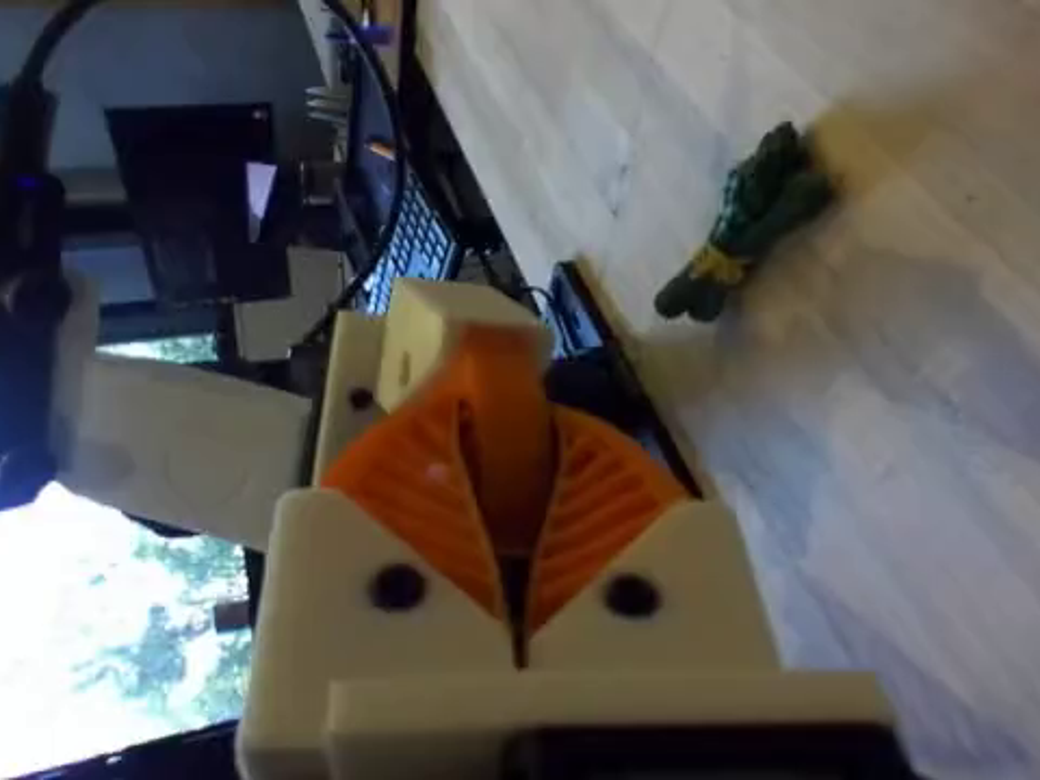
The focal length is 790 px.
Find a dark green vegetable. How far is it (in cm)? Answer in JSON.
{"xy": [742, 217], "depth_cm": 30.5}
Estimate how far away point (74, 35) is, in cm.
272.5
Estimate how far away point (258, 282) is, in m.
2.176
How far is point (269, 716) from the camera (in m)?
0.119
